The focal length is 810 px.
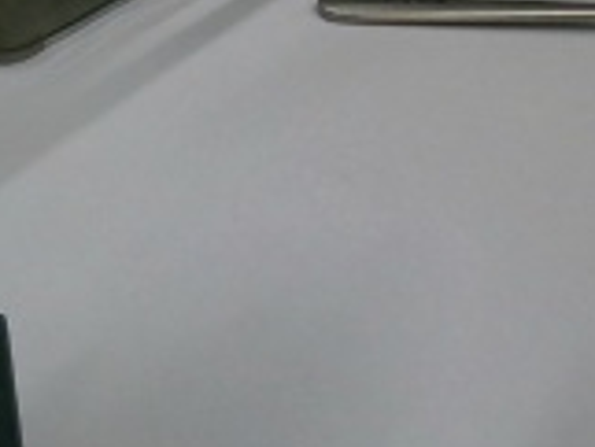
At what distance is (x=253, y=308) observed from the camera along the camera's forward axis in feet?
0.551

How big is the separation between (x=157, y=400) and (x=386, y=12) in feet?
0.486

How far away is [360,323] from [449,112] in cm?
8.0

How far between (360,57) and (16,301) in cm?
12.1

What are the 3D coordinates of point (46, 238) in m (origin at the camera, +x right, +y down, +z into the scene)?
(-0.054, 0.004, 0.178)

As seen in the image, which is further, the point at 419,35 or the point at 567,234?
the point at 419,35

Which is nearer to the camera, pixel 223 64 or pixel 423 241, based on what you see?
pixel 423 241

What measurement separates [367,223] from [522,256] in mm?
37

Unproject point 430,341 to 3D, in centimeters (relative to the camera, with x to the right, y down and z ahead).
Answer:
(2.8, 2.5, 16.4)

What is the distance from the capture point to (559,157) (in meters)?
0.211

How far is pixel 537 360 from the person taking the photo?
0.163m

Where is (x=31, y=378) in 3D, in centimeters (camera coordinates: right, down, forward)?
(-5.0, 3.0, 15.2)

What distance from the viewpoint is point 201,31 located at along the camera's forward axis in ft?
0.787

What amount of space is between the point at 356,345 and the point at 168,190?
0.061 m

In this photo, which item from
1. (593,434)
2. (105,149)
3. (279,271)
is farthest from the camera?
(105,149)

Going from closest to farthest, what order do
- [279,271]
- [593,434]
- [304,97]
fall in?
[593,434] → [279,271] → [304,97]

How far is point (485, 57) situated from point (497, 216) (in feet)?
0.223

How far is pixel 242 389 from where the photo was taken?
0.503ft

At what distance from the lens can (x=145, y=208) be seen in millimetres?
186

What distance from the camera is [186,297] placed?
0.554 feet

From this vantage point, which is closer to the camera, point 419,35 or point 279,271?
point 279,271

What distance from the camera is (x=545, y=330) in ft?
0.553

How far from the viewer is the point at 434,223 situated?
0.622ft
